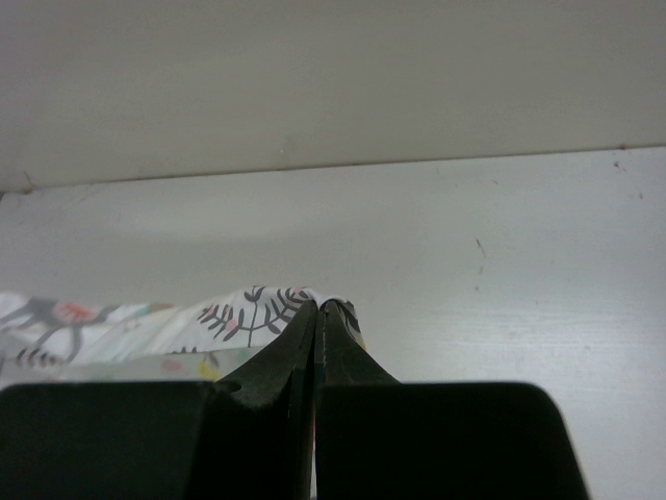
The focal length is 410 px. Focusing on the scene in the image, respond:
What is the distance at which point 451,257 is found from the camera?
46.8 centimetres

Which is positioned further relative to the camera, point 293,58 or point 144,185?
point 144,185

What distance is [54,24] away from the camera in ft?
1.279

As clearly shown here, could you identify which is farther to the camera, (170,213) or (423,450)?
(170,213)

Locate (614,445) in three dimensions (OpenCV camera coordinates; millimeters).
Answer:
(249, 171, 362)

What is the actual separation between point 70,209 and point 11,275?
0.451ft

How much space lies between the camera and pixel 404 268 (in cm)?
47.8

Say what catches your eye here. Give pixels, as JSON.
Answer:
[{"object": "placemat", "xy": [239, 313]}]

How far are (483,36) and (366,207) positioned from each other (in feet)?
0.761

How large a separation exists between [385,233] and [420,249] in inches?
1.88

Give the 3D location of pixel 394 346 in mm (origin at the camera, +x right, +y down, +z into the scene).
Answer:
(65, 101, 447)

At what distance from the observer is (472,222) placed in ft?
1.566

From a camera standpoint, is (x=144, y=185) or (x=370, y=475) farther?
(x=144, y=185)

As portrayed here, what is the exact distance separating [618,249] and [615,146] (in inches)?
4.71

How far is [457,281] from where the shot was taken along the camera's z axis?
456mm

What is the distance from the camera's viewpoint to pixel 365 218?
51.7 centimetres

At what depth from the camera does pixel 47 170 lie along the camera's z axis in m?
0.660

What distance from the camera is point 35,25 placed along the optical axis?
1.291ft
